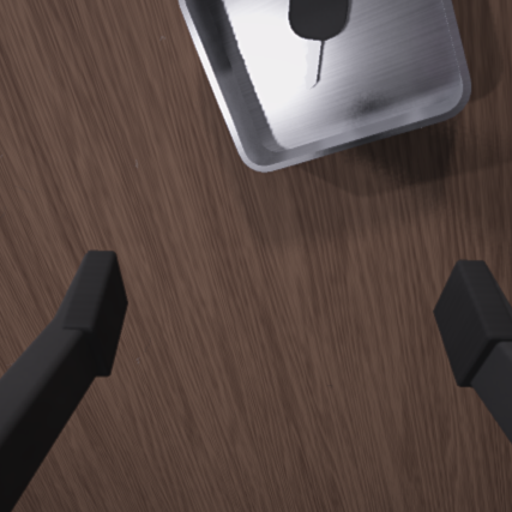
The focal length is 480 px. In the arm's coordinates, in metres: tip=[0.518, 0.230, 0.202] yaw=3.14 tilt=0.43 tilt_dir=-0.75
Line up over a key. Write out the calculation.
Key: at (317, 17)
Going straight down, the gripper lands at: (346, 158)
Offset right in the picture ≈ -0.018 m
Offset up in the picture ≈ 0.059 m
Picture right, in the arm's axes = (cos(yaw), sin(yaw)) = (cos(3.14), sin(3.14)) = (-1.000, 0.002)
Picture up, in the arm's axes = (-sin(yaw), cos(yaw)) = (-0.002, -1.000)
Move = offset right * picture right + offset up * picture up = -0.018 * (-1.000, 0.002) + 0.059 * (-0.002, -1.000) = (0.018, -0.059) m
Goal = tip + move = (0.518, 0.230) + (0.018, -0.059) = (0.536, 0.171) m
Distance to move = sqrt(0.018^2 + (-0.059)^2) = 0.062 m
Lined up before moving (within 0.02 m)? 0.062 >= 0.02, so no
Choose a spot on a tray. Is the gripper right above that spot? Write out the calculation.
Tray: at (375, 43)
Going straight down, the gripper lands at: (346, 158)
Offset right in the picture ≈ 0.006 m
Offset up in the picture ≈ 0.050 m
Picture right, in the arm's axes = (cos(yaw), sin(yaw)) = (cos(3.14), sin(3.14)) = (-1.000, 0.002)
Picture up, in the arm's axes = (-sin(yaw), cos(yaw)) = (-0.002, -1.000)
Move = offset right * picture right + offset up * picture up = 0.006 * (-1.000, 0.002) + 0.050 * (-0.002, -1.000) = (-0.006, -0.050) m
Goal = tip + move = (0.518, 0.230) + (-0.006, -0.050) = (0.512, 0.180) m
Distance to move = sqrt((-0.006)^2 + (-0.050)^2) = 0.050 m
Lined up (within 0.02 m)? 0.050 >= 0.02, so no
